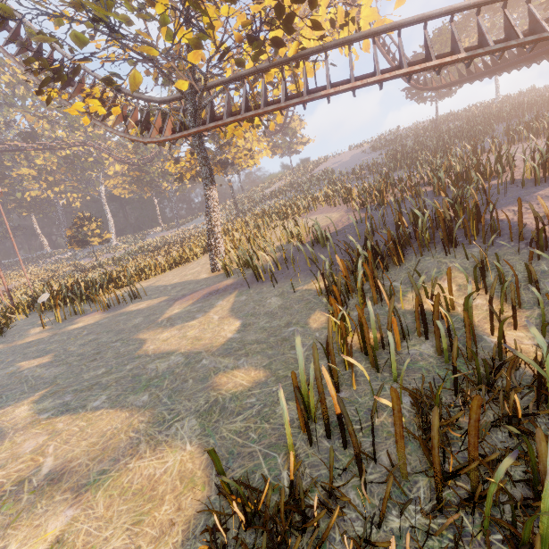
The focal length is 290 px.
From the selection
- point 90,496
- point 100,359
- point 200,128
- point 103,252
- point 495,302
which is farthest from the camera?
point 103,252

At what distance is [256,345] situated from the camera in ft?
19.8

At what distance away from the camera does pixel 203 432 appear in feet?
12.3

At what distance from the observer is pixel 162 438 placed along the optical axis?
3.79 meters

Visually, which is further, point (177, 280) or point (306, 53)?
point (177, 280)

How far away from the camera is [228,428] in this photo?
3.73 m

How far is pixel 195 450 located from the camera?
3476mm

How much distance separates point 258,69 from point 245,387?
41.2 ft

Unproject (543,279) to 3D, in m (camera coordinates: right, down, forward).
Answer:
(4.88, 0.10, 5.11)

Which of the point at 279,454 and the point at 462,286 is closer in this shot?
the point at 279,454

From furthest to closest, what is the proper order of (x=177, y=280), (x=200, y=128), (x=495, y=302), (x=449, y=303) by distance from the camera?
(x=177, y=280) > (x=200, y=128) > (x=449, y=303) > (x=495, y=302)

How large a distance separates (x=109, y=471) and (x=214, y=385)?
1.77 meters

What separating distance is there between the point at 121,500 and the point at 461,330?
524 centimetres

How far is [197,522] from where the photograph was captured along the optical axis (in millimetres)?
2606

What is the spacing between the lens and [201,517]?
8.69 feet

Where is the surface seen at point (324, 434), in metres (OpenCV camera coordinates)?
(0.59, 1.87, 3.33)

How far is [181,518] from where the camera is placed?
2.68m

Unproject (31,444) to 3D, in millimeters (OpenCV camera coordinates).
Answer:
(-3553, 2487, 4223)

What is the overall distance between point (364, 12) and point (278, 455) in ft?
47.1

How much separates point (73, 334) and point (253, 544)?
406 inches

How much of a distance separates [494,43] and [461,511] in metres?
14.2

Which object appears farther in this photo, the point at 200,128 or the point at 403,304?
the point at 200,128

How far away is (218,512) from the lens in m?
2.54
